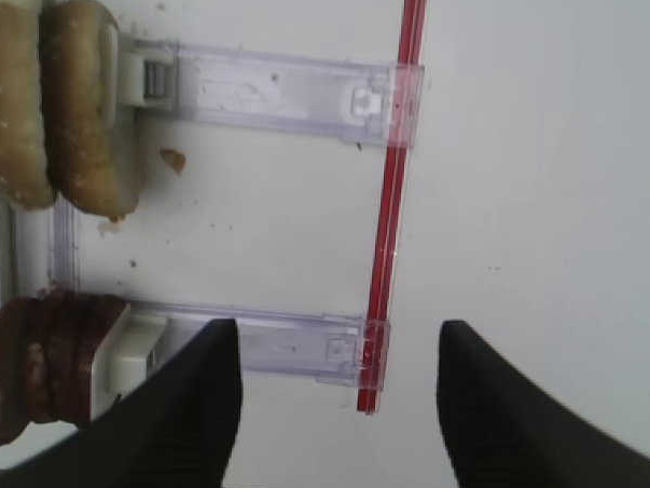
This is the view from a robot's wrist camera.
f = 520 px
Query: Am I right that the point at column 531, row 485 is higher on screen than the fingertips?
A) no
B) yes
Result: A
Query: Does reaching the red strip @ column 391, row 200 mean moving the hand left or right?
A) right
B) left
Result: A
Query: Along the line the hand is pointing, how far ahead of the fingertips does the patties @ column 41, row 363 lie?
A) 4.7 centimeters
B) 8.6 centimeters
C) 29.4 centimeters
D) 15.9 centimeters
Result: B
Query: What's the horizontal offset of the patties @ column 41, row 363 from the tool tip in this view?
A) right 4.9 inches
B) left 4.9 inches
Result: B
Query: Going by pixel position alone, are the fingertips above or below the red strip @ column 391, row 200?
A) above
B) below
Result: B
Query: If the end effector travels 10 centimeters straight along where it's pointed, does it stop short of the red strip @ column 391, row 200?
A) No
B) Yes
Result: B
